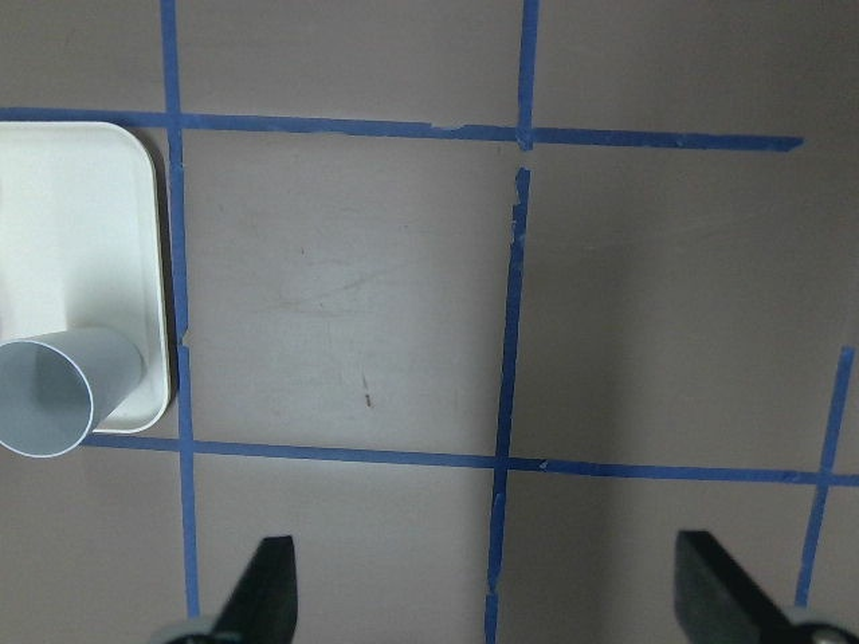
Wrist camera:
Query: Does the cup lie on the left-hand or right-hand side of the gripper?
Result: left
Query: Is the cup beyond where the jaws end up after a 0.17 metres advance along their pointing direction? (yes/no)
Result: Yes.
